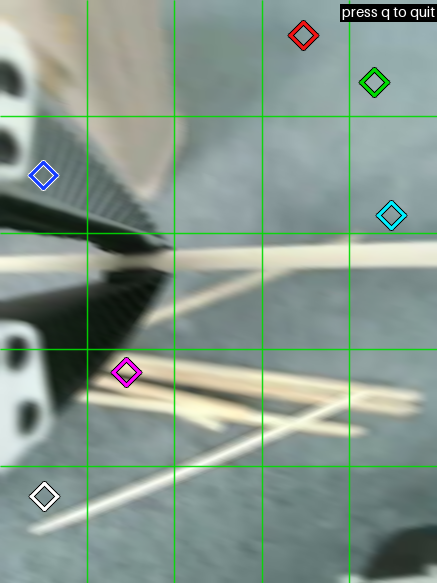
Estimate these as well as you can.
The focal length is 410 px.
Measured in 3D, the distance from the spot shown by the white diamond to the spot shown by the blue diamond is 21.7 centimeters.
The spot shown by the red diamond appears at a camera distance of 25.0 centimeters.
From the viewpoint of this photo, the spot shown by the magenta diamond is 23.6 centimeters away.
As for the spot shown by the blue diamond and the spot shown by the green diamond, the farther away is the spot shown by the green diamond.
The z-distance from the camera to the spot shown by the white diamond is 23.2 centimeters.
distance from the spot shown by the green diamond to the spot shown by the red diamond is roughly 5.3 centimeters
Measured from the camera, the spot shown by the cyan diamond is 22.3 centimeters away.
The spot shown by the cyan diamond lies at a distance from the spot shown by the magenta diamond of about 17.1 centimeters.
